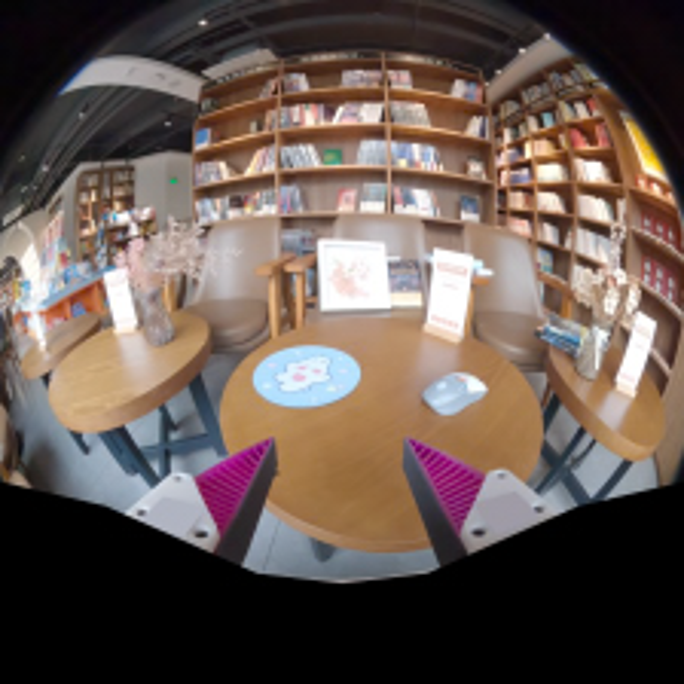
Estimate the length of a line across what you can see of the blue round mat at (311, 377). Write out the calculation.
True size ≈ 19.6 cm
Edge pixels: (254, 377), (358, 377)
Apparent size = 358 - 254 = 104 px
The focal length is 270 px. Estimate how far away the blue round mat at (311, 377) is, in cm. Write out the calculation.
Distance from the camera = focal length × true size / apparent size = 270 × 19.6 / 104 = 50.9 cm
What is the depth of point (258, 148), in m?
1.839
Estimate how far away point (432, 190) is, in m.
1.735
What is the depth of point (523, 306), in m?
1.115
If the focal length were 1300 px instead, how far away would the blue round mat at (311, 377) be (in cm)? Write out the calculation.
Distance from the camera = focal length × true size / apparent size = 1300 × 19.6 / 104 = 245.0 cm
